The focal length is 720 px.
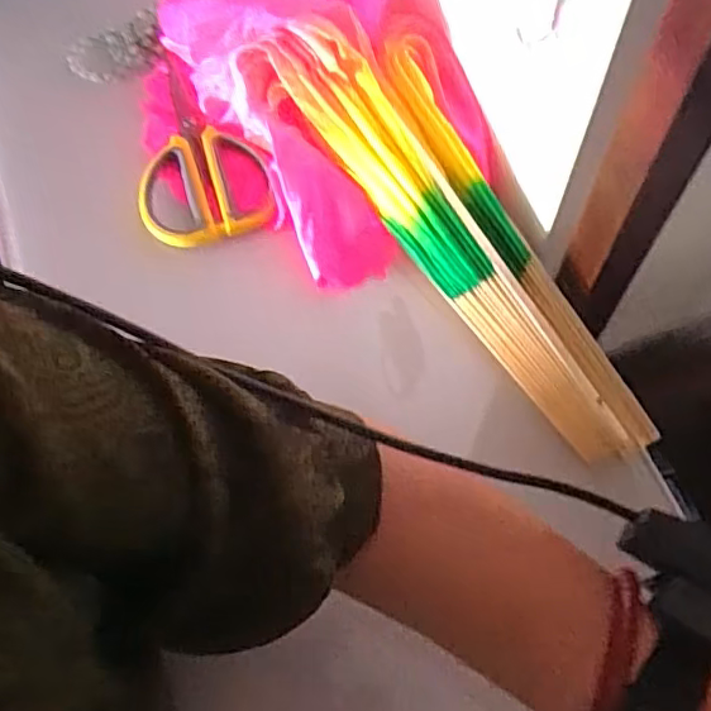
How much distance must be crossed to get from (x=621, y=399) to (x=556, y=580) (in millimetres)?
163

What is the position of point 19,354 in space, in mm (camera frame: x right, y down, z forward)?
(-104, 0, 224)

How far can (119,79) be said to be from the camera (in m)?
0.57

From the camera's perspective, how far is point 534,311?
45.0 centimetres

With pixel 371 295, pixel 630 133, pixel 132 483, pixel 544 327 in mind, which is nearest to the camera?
pixel 132 483

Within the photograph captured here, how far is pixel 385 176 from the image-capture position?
481 millimetres

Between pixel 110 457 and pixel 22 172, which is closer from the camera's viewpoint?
pixel 110 457

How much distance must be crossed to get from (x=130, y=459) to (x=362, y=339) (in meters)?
0.31

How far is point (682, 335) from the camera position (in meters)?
0.76

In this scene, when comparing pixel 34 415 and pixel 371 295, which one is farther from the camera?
pixel 371 295

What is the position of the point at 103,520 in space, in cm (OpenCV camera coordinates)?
(-8.4, 5.5, 24.1)

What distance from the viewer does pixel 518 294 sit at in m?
0.45

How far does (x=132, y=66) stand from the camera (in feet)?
1.90

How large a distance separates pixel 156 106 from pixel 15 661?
0.44m

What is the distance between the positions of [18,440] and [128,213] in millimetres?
362

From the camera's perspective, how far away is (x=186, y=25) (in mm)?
534

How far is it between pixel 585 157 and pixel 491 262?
9.3cm

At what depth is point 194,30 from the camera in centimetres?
53.4

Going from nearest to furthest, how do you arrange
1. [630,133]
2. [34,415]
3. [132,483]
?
[34,415] → [132,483] → [630,133]

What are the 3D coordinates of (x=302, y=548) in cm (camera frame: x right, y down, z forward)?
(-2.0, 7.3, 27.3)

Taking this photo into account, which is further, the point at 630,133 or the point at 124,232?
the point at 124,232

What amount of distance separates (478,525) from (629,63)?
8.58 inches

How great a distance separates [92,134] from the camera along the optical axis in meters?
0.55
